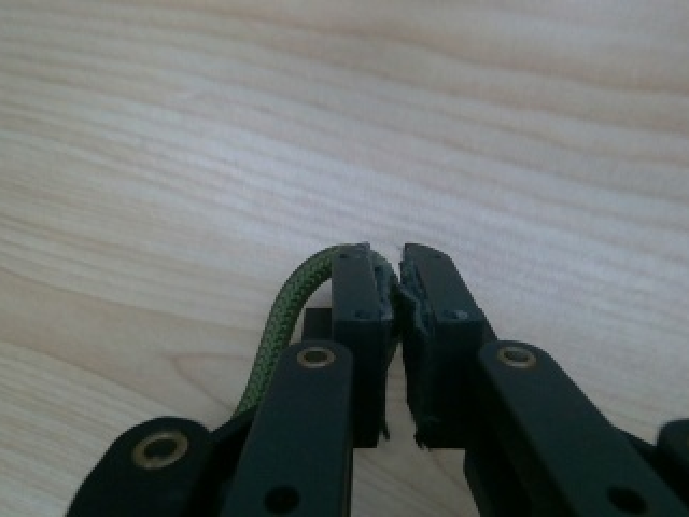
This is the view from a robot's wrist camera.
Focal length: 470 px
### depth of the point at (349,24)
Depth: 15.0 cm.

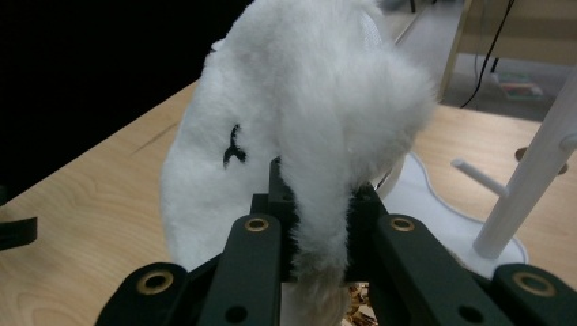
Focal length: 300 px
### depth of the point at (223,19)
Depth: 139.8 cm.

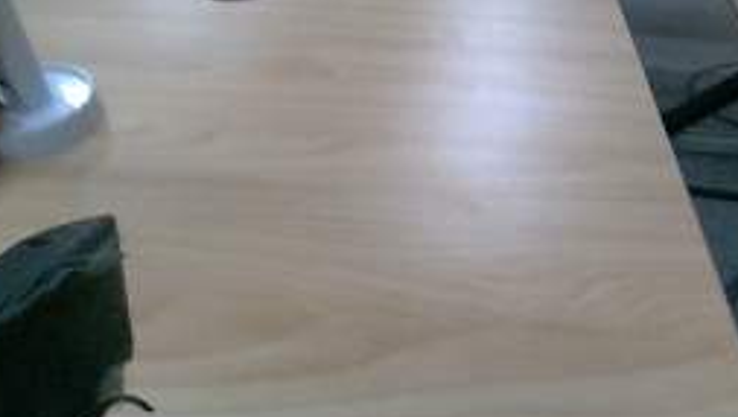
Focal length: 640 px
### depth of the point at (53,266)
Depth: 7.3 cm.

